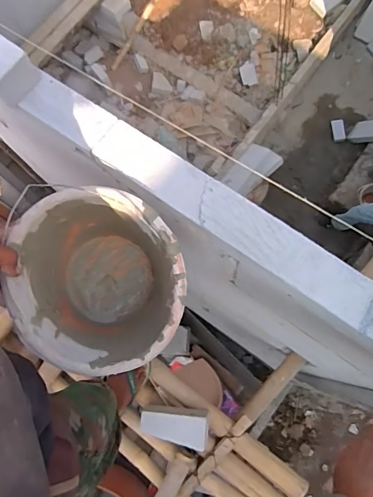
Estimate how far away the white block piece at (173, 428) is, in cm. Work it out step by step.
Opposite edges: (140, 424), (208, 432)
True size: about 20.6 cm
Apparent size = sqrt((208 - 140)^2 + (432 - 424)^2) = 68 px
Focal length: about 410 px
Distance = focal length * true size / apparent size = 410 * 20.6 / 68 = 124.2 cm
